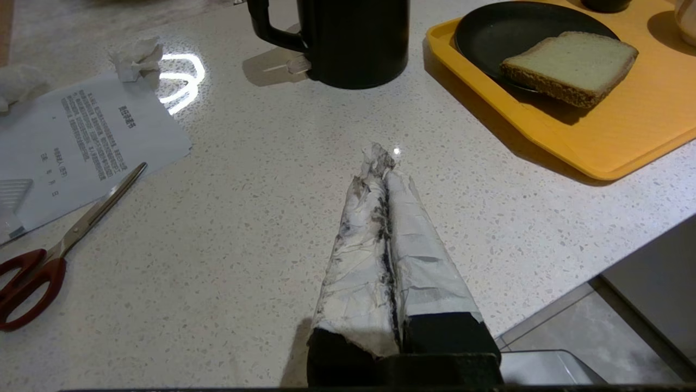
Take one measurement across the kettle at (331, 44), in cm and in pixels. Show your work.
Real size ~ 16.3 cm
Edges: (273, 44), (408, 44)
Size in pixels = 408 - 273 = 135 px
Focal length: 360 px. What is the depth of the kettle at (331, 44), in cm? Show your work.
Depth = focal length * real size / size in pixels = 360 * 16.3 / 135 = 43.5 cm
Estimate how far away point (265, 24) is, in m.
0.388
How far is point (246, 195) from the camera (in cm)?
36.5
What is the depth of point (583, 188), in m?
0.339
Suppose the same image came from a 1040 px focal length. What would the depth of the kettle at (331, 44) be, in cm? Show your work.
Depth = focal length * real size / size in pixels = 1040 * 16.3 / 135 = 125.6 cm
